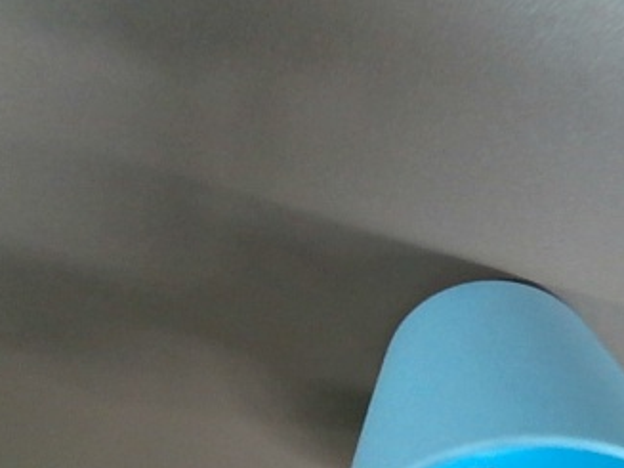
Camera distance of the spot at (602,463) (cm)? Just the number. 19.3
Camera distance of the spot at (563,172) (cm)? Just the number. 18.7
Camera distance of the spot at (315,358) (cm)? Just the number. 21.6
